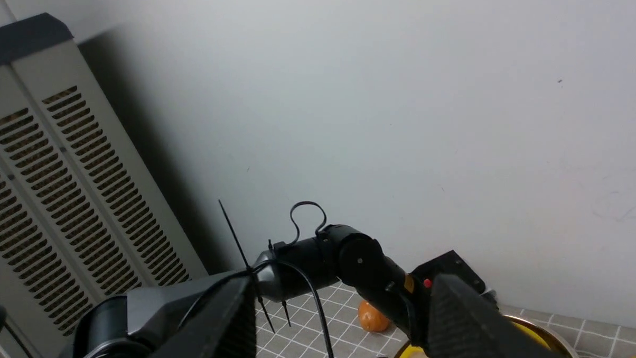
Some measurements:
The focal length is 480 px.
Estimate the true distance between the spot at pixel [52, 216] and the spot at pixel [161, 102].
35.9 cm

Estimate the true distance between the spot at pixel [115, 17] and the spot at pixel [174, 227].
55.3 cm

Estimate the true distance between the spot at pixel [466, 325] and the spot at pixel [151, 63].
114.6 cm

